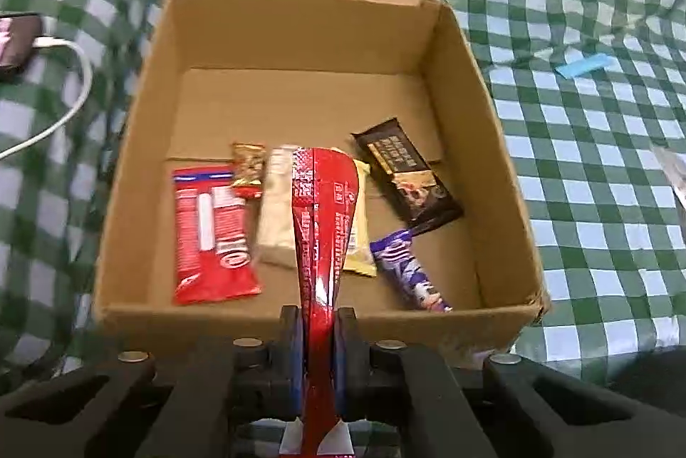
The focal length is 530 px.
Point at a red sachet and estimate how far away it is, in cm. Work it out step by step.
Location: (214, 265)
Edges: (176, 236), (245, 235)
Apparent span = √((245 - 176)² + (236 - 235)²) = 69 px
Actual span ≈ 5.6 cm
Distance from the camera = focal length · actual span / apparent span = 530 · 5.6 / 69 = 43.0 cm
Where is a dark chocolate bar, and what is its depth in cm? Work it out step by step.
Location: (404, 175)
Edges: (372, 128), (440, 225)
Apparent span = √((440 - 372)² + (225 - 128)²) = 118 px
Actual span ≈ 10.9 cm
Distance from the camera = focal length · actual span / apparent span = 530 · 10.9 / 118 = 49.0 cm
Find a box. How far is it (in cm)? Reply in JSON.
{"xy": [241, 65], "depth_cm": 54.6}
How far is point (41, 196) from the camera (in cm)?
36.5
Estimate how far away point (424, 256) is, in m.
0.425
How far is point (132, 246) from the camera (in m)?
0.350
